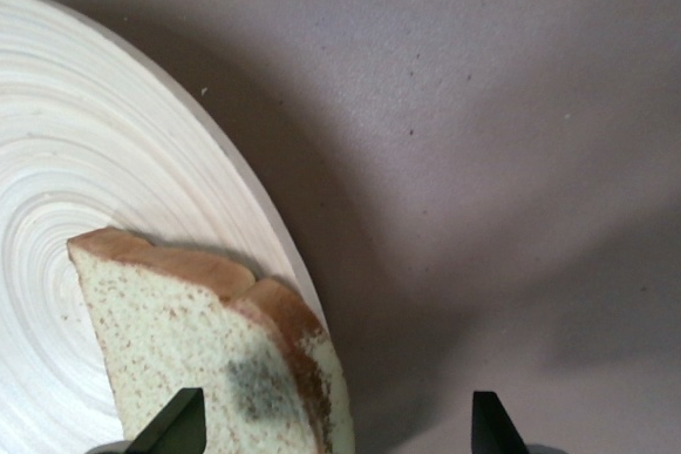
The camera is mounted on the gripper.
Q1. how far is the plate located at (76, 187) in front of gripper along the direction its pointing
A1. About 50 mm, forward only.

Q2. Depth of the bread located at (218, 363) from the viewer?
A2. About 153 mm.

Q3. Up or down relative to the camera picture to get the arm pointing at the plate located at (76, 187)?
A3. Up, toward the plate located at (76, 187).

Q4. In its own camera frame, must the tool tip rise or drop to point straight at the bread located at (218, 363)?
A4. Up, in the camera frame.

Q5. left or right of the jaws: the bread located at (218, 363)
A5. I'm going with left.

Q6. how far is the plate located at (76, 187) off the gripper centerline, left or right?
A6. Should be 123 mm left.

